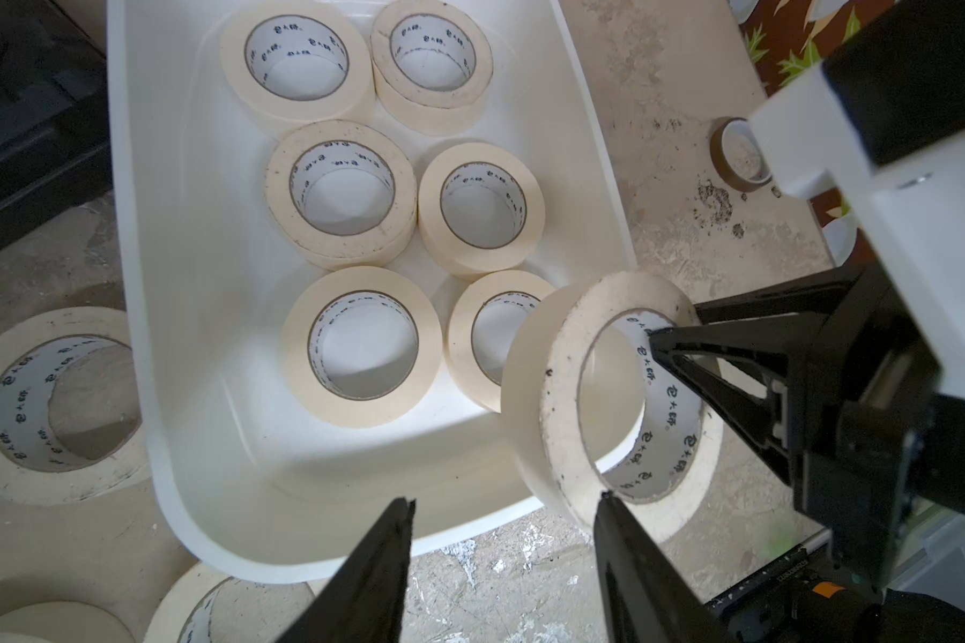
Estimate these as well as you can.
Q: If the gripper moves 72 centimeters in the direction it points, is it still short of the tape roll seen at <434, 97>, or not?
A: No
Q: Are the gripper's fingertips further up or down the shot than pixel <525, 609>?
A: In the shot, the gripper's fingertips appear further up.
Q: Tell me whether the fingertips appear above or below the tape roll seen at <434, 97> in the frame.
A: In the frame, the fingertips are below the tape roll seen at <434, 97>.
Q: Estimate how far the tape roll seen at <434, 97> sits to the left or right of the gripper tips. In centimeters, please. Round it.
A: The arm's lateral step to align the jaws with the tape roll seen at <434, 97> is 7 centimeters left.
